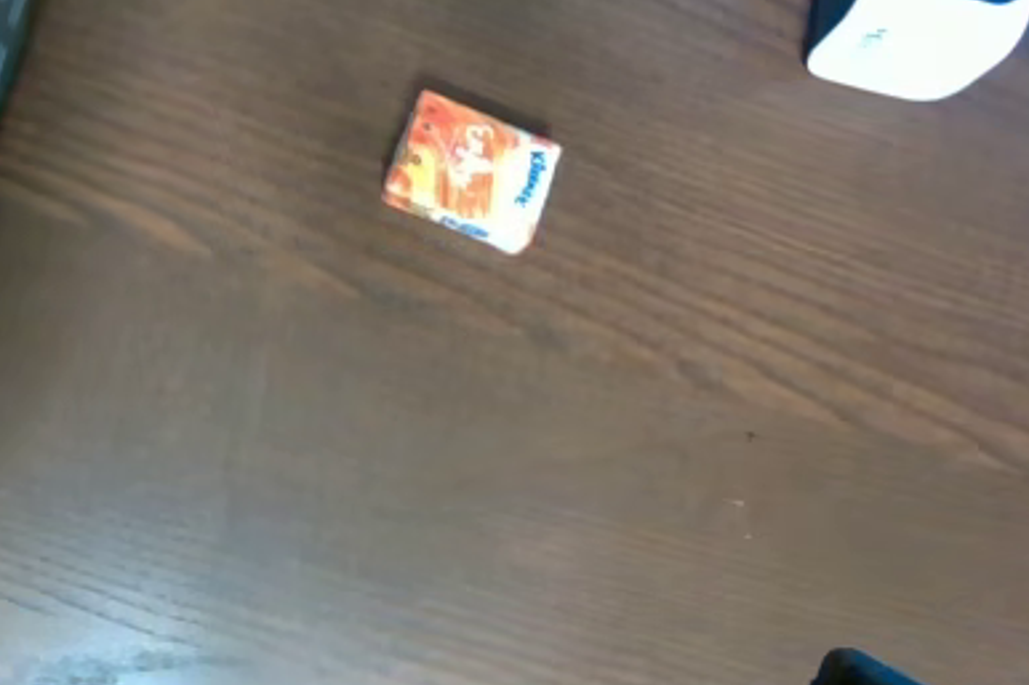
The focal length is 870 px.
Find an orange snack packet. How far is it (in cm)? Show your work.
Location: (473, 166)
Endpoints: (401, 145), (545, 201)
Span in the image = √((545 − 401)² + (201 − 145)²) = 155 px
Physical span ≈ 7.5 cm
Distance = focal length × physical span ÷ span in the image = 870 × 7.5 ÷ 155 = 42.1 cm
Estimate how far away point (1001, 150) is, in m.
0.487
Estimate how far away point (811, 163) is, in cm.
47.1
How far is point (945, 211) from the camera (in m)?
0.480
